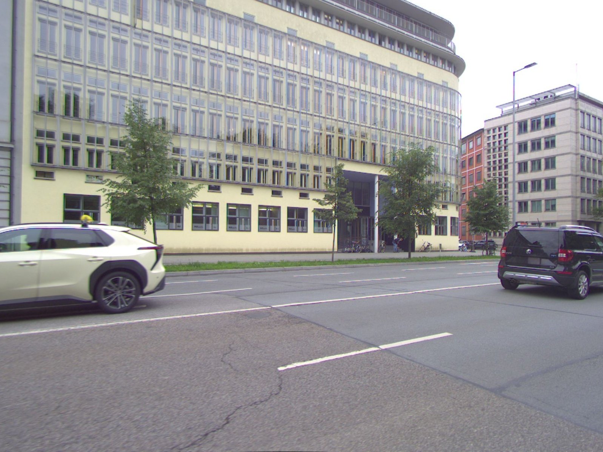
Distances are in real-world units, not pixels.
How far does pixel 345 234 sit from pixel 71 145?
2770 cm

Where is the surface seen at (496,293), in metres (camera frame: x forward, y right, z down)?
(8.89, 4.57, 1.53)

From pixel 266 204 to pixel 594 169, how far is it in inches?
2247

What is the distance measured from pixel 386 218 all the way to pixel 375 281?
13.8 metres

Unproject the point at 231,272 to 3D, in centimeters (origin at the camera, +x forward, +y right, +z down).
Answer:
(1510, -288, 182)

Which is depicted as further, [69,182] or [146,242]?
[69,182]

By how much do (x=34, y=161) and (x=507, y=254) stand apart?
23.2 m

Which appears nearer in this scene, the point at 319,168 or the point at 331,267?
the point at 331,267

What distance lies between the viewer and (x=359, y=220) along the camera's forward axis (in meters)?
39.0

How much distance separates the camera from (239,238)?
26.8 meters

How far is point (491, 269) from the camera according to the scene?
910 centimetres

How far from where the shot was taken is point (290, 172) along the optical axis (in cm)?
2896

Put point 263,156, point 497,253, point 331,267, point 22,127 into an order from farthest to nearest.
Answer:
point 263,156 → point 22,127 → point 331,267 → point 497,253

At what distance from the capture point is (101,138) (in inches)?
866

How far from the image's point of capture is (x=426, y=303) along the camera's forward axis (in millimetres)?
7513

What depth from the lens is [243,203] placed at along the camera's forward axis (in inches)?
1080

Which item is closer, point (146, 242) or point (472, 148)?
point (146, 242)

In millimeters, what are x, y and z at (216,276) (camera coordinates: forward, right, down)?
(13135, -3059, 1724)

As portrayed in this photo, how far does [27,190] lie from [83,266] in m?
18.0

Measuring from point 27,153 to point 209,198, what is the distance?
1062 cm

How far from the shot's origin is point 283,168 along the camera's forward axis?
28.7 m

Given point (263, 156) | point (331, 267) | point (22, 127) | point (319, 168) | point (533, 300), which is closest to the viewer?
point (533, 300)

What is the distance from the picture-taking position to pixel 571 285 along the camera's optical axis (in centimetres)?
1021
